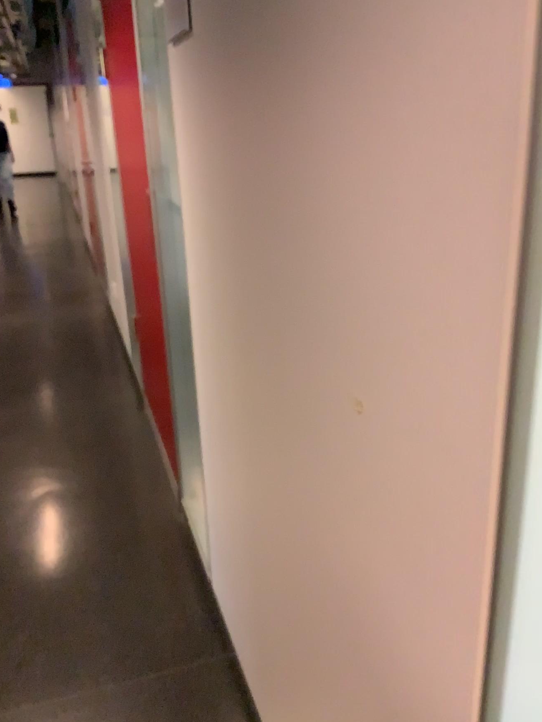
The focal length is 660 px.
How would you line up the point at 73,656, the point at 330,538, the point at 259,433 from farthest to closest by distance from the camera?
the point at 73,656 → the point at 259,433 → the point at 330,538

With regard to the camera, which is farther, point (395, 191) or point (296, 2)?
point (296, 2)

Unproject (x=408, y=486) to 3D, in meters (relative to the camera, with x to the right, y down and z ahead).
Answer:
(0.13, 0.12, 0.62)

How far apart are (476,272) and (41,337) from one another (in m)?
4.38

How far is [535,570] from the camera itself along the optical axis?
46 cm

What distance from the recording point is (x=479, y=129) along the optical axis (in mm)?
440

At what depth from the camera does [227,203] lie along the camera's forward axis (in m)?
1.13

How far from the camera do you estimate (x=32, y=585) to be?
2.08m

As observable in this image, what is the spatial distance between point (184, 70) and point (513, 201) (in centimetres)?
110

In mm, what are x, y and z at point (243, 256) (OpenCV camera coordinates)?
(-44, -169, 1074)

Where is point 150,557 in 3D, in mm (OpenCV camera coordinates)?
(-394, 644, 2195)

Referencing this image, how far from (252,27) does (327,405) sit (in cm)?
51

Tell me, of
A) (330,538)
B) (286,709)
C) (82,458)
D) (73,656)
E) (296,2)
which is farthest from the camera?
(82,458)

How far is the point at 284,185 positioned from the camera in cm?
84

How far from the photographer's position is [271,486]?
3.65ft

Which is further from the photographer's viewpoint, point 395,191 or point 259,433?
point 259,433

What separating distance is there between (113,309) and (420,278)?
179 inches

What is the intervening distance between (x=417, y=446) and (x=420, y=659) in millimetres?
220

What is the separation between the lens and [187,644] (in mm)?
1820

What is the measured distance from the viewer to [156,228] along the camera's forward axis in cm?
214

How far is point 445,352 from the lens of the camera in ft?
1.72

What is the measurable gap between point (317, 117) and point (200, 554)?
5.79ft

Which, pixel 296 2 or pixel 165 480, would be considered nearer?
pixel 296 2
